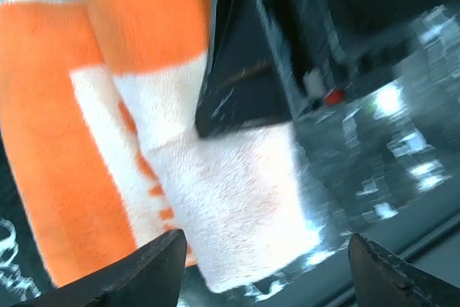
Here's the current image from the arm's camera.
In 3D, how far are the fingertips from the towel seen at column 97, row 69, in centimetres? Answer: 14.7 centimetres
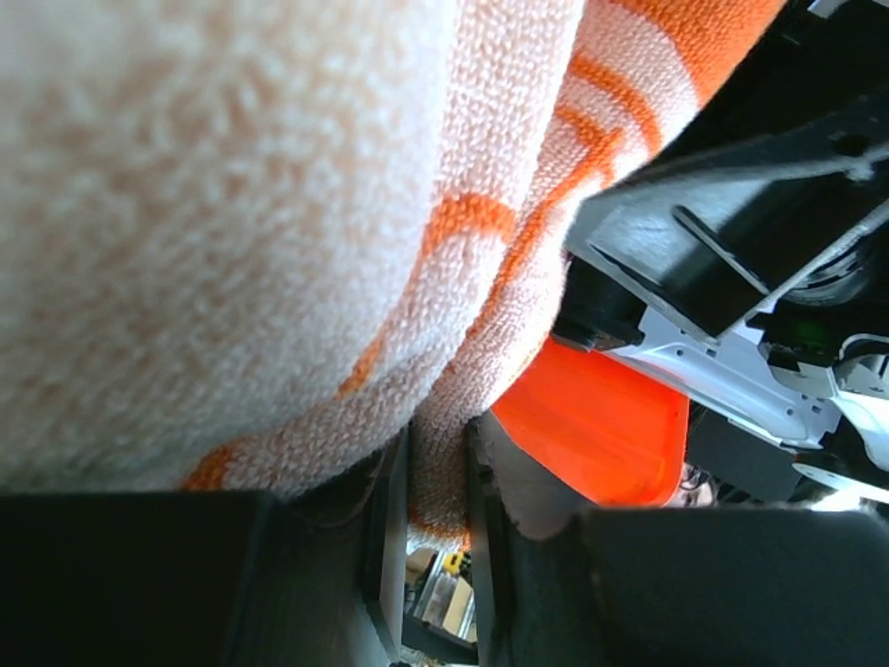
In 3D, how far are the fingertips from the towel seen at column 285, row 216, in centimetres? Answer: 8.9 centimetres
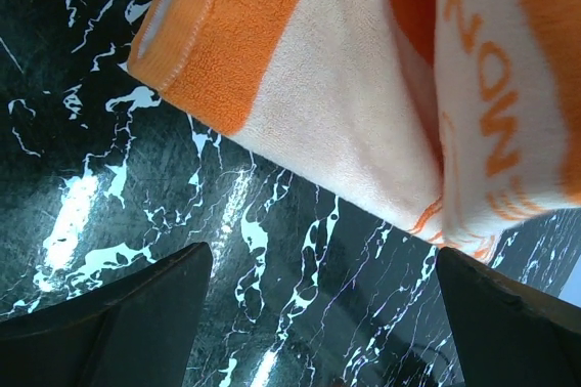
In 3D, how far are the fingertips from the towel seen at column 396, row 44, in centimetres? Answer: 14.6 centimetres
